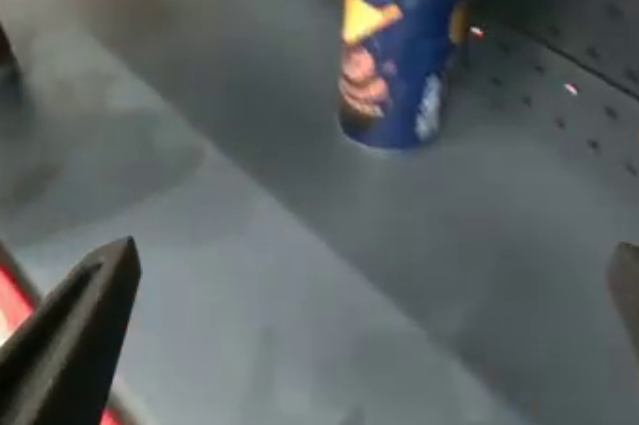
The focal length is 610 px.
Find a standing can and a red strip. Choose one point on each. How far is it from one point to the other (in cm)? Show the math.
Standing can: pixel (400, 36), depth: about 29.9 cm
Red strip: pixel (17, 298), depth: about 32.2 cm
Difference across the image: about 23.9 cm
Depth difference = 32.2 - 29.9 = 2.3 cm
Distance = sqrt(difference across the image^2 + depth difference^2) = sqrt(23.9^2 + 2.3^2) = 24.0 cm
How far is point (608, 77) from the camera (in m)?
0.32
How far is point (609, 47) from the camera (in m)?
0.31
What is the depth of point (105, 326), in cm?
10.4
